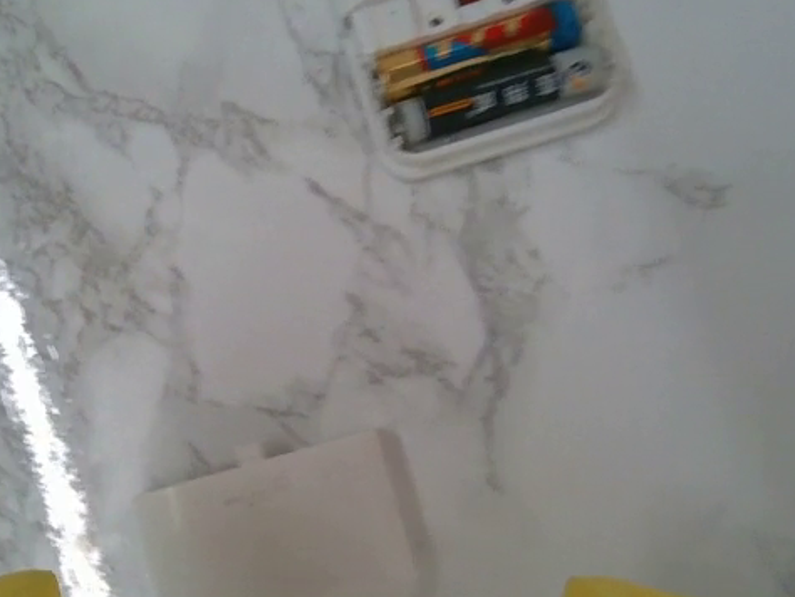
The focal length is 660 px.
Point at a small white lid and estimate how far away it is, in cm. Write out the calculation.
Pixel: (282, 532)
Endpoints: (154, 576), (422, 513)
Size in pixels = √((422 - 154)² + (576 - 513)²) = 275 px
Physical size ≈ 6.0 cm
Distance = focal length × physical size / size in pixels = 660 × 6.0 / 275 = 14.4 cm
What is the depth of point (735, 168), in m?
0.143
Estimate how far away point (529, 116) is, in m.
0.139
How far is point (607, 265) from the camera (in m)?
0.143
